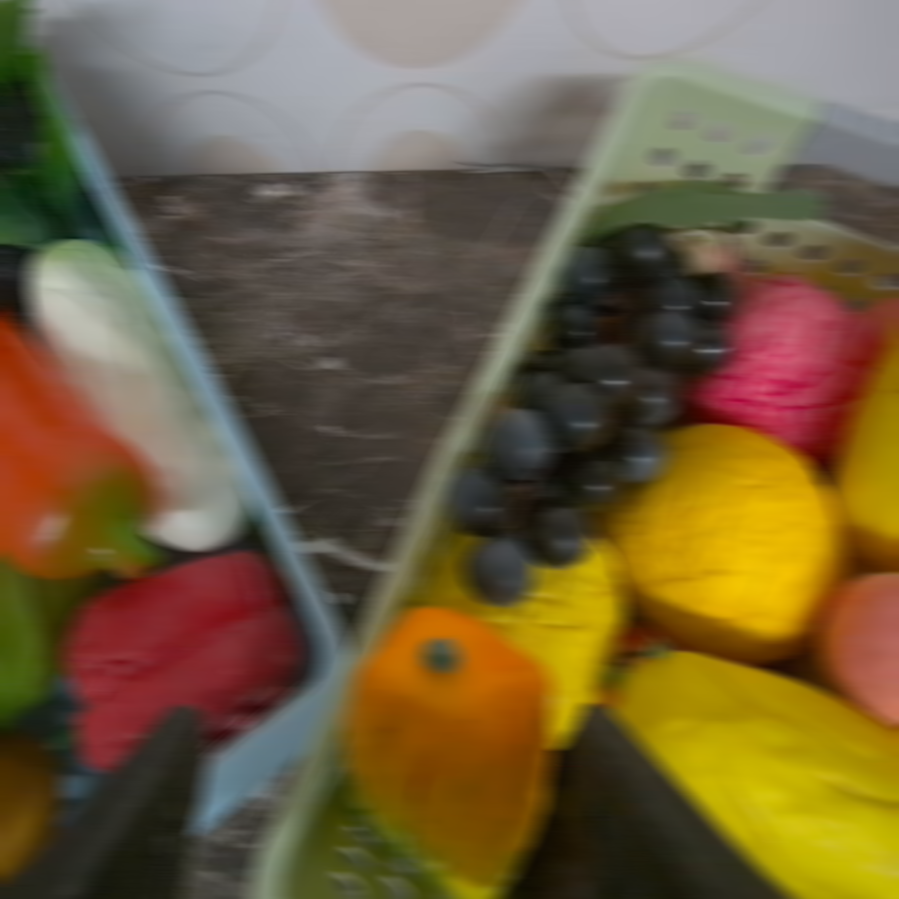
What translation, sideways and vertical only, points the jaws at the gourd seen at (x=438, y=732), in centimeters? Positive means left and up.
(-1.0, +0.2)
